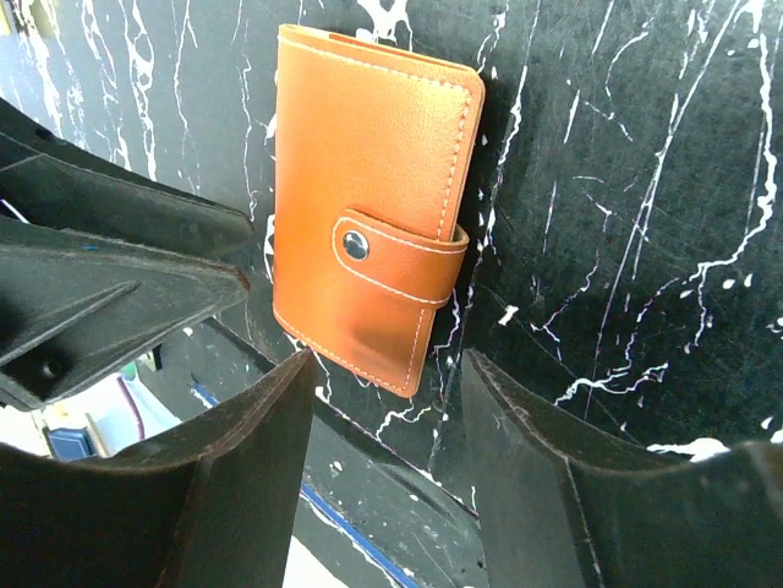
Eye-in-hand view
> real length of the card holder at pixel column 379, row 121? Report lengths in centimetres. No need to be exact.
10 centimetres
> From the camera, how far is the card holder at pixel column 379, row 121? Report lengths in centimetres. No need to be exact.
13 centimetres
